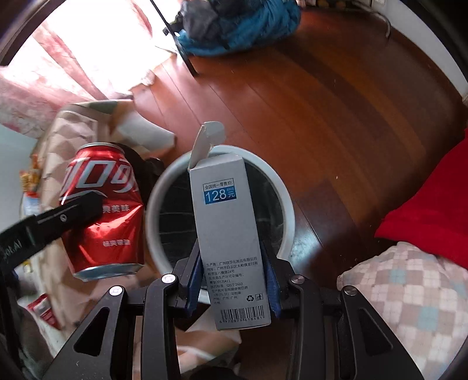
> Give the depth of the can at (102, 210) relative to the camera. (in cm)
11.4 cm
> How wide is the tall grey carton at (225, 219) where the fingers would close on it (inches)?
1.4 in
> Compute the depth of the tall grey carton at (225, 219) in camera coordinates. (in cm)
10.0 cm
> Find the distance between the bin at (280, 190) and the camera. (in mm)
239 mm
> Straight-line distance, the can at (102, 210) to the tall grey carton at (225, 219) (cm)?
9.8 cm
